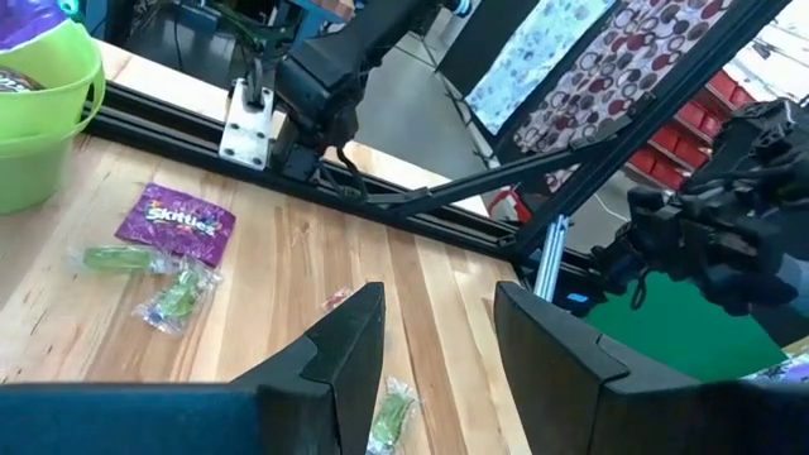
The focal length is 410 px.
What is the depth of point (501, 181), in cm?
53.0
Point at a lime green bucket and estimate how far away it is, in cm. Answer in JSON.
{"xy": [60, 58], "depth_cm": 31.6}
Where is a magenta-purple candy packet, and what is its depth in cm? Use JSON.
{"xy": [178, 223], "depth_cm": 37.0}
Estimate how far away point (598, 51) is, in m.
3.02
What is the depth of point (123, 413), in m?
0.04
